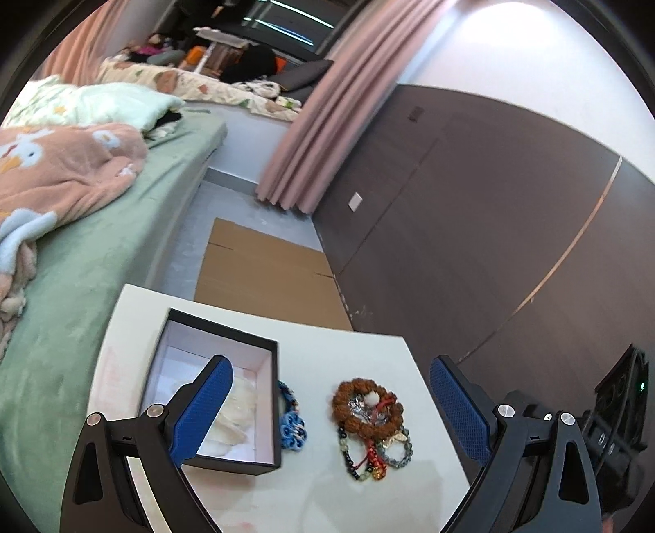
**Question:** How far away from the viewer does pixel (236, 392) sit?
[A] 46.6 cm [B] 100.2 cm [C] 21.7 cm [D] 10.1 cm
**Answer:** C

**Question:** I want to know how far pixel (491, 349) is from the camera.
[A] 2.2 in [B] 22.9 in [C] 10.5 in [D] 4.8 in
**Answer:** B

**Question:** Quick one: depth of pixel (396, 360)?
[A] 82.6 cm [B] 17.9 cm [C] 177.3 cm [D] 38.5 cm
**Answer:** D

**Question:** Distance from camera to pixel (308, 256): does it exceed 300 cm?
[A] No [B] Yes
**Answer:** A

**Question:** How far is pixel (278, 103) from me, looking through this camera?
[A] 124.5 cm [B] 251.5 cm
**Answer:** A

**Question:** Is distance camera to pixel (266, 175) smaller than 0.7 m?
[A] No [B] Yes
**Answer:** A

